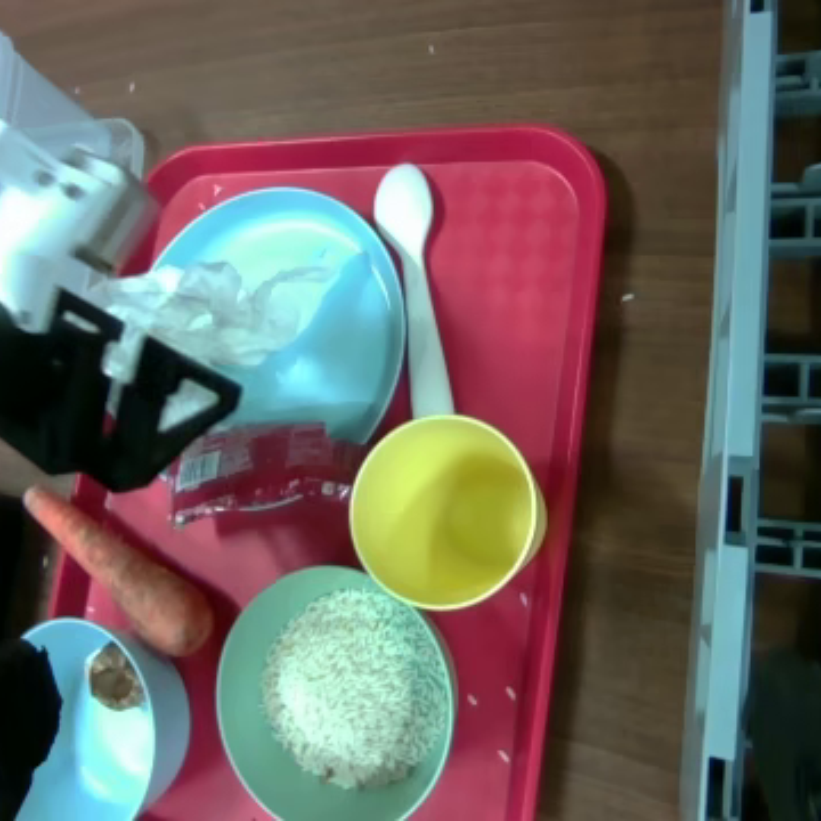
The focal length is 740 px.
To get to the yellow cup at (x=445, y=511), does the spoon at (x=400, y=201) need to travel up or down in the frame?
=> down
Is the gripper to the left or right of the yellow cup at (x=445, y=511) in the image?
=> left
